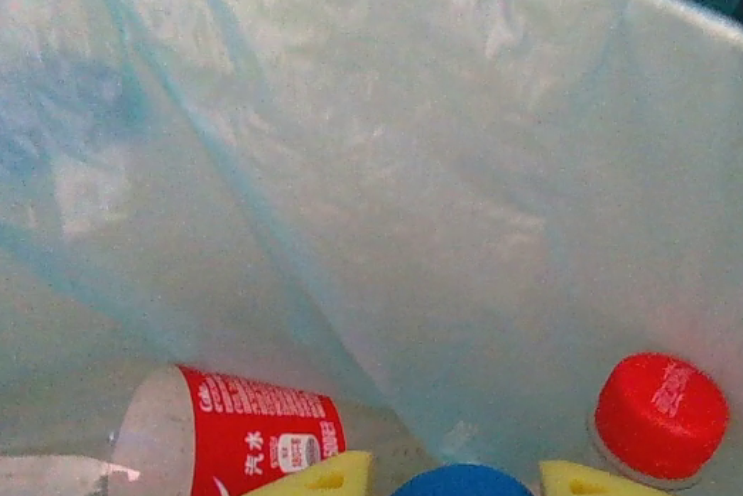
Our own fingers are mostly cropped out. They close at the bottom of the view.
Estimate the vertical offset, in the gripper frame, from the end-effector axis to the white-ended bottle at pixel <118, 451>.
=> Down 25 millimetres
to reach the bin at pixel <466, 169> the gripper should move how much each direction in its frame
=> Right 1 millimetre; up 41 millimetres; forward 48 millimetres
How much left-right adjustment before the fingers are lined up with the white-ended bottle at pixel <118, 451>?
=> Left 83 millimetres
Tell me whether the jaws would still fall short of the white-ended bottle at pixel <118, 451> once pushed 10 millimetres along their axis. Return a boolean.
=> True
